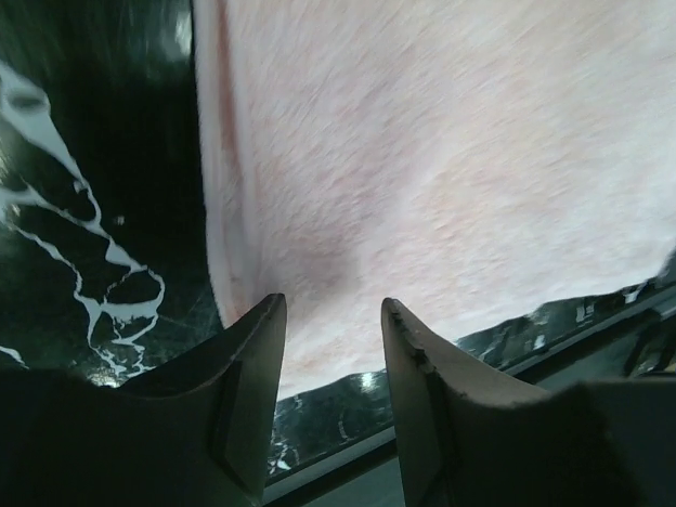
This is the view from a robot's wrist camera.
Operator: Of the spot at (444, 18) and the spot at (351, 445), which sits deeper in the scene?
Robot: The spot at (351, 445)
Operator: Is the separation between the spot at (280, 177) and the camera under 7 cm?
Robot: No
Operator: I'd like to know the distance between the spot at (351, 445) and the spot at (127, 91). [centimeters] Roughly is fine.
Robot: 22 cm
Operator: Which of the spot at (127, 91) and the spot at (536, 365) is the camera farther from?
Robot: The spot at (536, 365)
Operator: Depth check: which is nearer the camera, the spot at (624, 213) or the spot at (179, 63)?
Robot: The spot at (179, 63)
